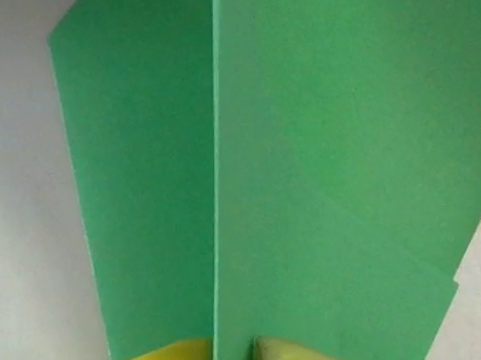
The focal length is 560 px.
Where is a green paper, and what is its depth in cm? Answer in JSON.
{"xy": [131, 47], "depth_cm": 12.2}
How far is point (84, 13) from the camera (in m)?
0.123
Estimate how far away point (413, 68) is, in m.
0.125
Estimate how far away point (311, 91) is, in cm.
12.1
